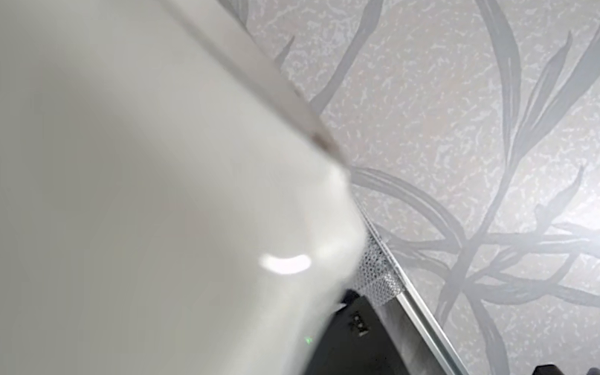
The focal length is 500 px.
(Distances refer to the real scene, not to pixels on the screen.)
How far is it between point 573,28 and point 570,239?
0.293m

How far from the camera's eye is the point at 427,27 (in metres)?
0.753

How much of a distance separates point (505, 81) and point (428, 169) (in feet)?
0.542

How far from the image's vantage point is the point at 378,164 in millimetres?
772

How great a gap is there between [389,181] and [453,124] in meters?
0.124

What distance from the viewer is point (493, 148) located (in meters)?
0.777

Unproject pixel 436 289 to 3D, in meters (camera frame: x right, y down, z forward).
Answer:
(0.202, 0.143, 0.797)

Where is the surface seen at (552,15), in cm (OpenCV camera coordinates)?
(36.5, -23.8, 76.1)

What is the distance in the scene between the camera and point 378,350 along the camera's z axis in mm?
270

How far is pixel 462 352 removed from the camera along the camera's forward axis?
31.97 inches

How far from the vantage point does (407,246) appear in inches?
31.00

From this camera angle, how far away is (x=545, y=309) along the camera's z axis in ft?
2.663

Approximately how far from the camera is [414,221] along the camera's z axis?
0.784 m

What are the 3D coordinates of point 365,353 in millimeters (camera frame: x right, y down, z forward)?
(32, 80, 270)

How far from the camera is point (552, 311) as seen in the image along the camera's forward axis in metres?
0.813
